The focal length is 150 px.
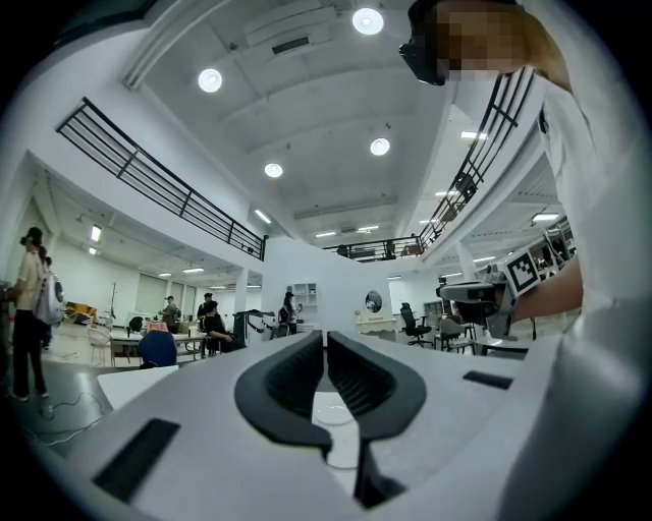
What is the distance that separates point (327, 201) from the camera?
7.077 meters

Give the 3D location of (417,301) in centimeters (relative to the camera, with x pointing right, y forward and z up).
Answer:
(405.8, 593.6, -192.2)

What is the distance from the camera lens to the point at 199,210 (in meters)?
3.049

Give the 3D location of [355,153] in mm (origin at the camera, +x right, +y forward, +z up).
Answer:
(1098, 4710, 3657)

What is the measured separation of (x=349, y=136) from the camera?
4.147 metres

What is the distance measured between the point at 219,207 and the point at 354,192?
5372 mm

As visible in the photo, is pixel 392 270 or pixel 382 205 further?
pixel 382 205

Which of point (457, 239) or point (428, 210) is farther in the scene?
point (428, 210)

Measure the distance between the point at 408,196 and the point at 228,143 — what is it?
7.003 metres

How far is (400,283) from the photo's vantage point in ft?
20.833

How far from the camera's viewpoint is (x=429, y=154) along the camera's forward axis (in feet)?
11.967

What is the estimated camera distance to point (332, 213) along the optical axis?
7.783 meters

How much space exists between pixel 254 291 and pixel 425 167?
30.232 ft

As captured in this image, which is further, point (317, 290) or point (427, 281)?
point (427, 281)

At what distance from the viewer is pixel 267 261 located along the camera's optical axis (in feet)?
17.185

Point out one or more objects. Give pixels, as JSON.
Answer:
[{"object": "round plate", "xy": [332, 411]}]

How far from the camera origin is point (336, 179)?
5.842m

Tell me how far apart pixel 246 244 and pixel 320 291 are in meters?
3.102
